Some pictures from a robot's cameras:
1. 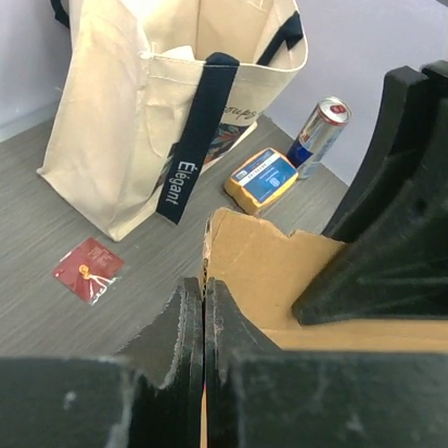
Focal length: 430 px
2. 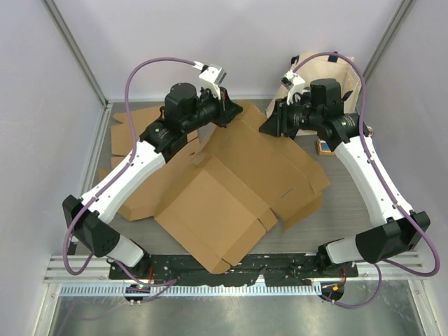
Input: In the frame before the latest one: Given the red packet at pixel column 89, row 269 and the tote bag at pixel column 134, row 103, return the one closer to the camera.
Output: The tote bag
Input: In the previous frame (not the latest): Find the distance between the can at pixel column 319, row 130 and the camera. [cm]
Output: 62.1 cm
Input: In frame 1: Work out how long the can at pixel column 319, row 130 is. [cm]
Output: 12.1 cm
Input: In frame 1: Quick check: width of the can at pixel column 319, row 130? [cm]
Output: 4.9 cm
